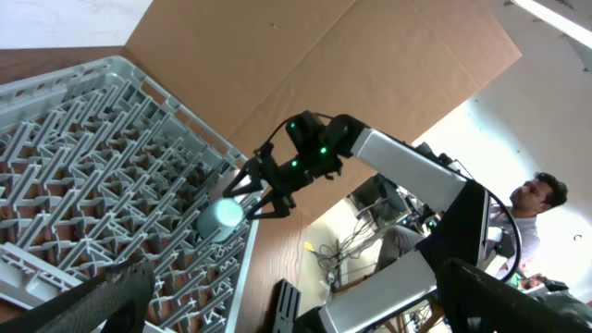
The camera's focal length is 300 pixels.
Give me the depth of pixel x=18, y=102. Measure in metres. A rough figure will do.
0.45 metres.
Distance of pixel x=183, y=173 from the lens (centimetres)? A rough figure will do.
69 centimetres.
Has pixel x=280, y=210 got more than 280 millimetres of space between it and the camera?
Yep.
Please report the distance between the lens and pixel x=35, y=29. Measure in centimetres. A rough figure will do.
60 centimetres.
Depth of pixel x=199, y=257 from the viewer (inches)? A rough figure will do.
21 inches.
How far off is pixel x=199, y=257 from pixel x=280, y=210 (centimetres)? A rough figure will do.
17 centimetres.
